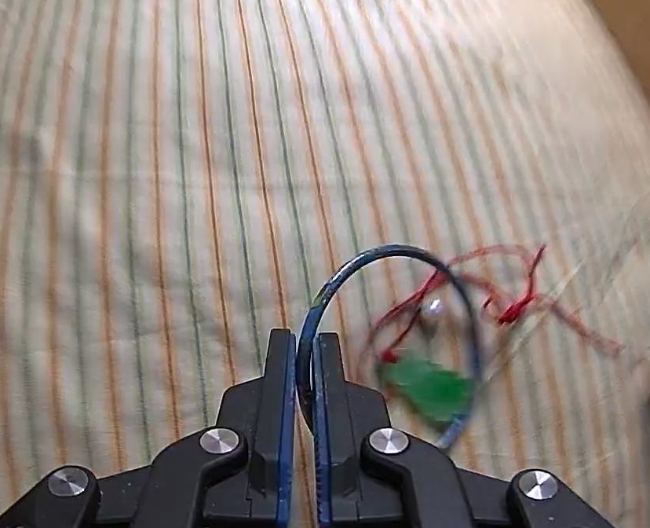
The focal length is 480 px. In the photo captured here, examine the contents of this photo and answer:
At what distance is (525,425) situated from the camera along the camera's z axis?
155 mm

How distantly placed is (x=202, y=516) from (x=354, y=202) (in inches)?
4.74

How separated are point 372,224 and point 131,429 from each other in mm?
103

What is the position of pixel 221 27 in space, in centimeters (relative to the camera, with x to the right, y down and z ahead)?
(-4.2, -9.7, 18.0)

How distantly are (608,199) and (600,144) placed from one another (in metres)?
0.03

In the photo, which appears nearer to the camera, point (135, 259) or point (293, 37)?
point (135, 259)

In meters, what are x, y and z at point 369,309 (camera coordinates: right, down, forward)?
(0.014, 0.015, 0.157)

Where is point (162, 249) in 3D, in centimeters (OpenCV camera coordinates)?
(-5.2, -0.4, 14.8)

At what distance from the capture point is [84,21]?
0.549ft

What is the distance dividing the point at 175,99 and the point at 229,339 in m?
0.09

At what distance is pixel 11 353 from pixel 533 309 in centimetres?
18.0

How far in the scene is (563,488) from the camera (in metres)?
0.07

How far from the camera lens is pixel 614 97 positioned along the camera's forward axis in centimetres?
21.5

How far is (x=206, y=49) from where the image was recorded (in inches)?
6.88

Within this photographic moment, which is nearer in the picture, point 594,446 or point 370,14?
point 594,446

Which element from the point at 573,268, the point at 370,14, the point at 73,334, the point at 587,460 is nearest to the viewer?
the point at 73,334

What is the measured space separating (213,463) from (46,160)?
5.02 inches

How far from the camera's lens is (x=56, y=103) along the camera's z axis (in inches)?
6.06

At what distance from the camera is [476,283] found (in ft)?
0.55

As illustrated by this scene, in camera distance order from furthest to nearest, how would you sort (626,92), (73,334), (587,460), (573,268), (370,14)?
(626,92), (370,14), (573,268), (587,460), (73,334)

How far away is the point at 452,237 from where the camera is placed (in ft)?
0.56

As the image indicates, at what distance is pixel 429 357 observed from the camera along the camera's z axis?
0.16 metres

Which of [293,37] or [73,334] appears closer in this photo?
[73,334]
